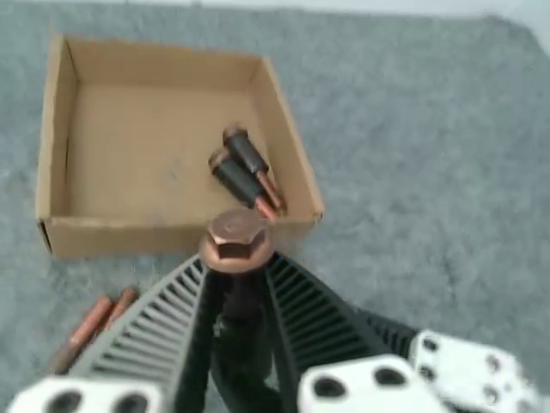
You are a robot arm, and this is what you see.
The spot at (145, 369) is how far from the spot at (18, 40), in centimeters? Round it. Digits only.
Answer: 34
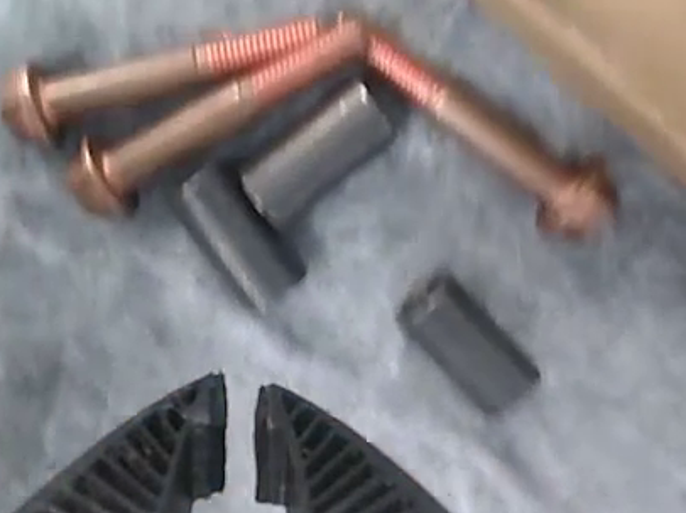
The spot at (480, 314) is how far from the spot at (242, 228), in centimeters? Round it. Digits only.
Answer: 6
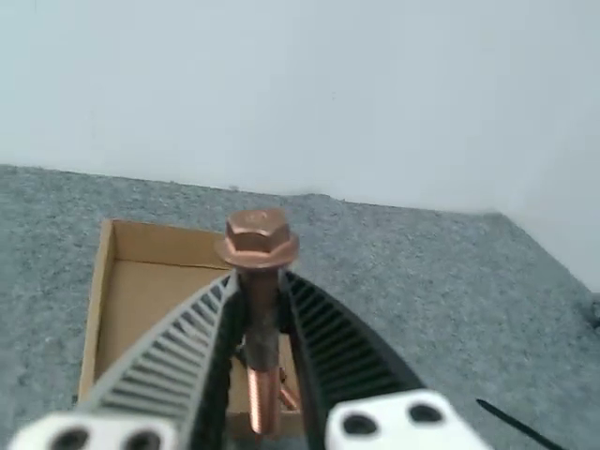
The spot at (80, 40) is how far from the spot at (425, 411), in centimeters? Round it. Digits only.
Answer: 42
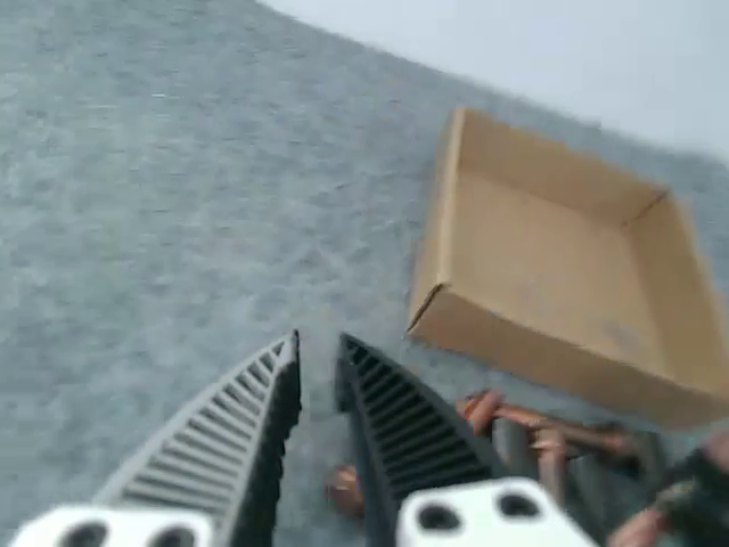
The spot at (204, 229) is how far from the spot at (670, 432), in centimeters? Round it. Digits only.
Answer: 24
